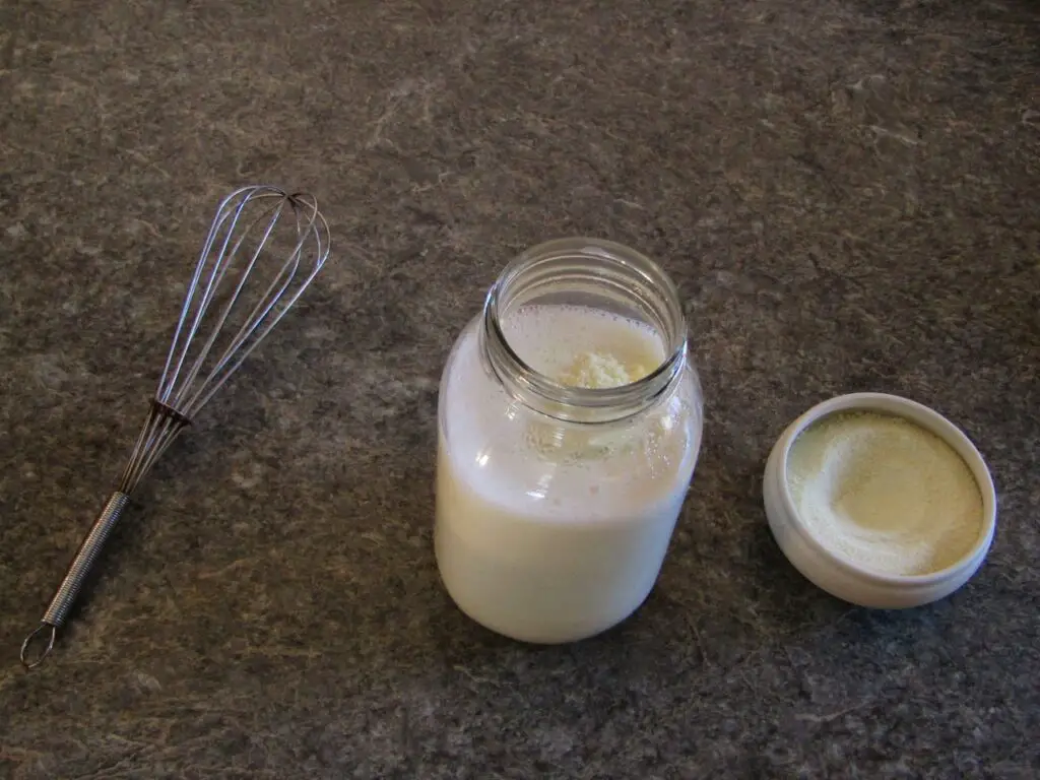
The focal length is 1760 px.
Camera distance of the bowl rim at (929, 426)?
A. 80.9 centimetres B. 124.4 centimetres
A

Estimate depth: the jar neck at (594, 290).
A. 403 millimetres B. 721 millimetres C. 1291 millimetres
B

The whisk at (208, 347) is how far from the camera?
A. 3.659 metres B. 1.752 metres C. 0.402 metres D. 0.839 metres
D

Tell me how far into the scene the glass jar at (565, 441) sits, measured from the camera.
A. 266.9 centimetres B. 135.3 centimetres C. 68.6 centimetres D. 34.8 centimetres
C

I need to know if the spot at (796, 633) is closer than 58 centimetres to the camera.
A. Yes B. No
B

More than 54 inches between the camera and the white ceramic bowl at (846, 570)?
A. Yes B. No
B

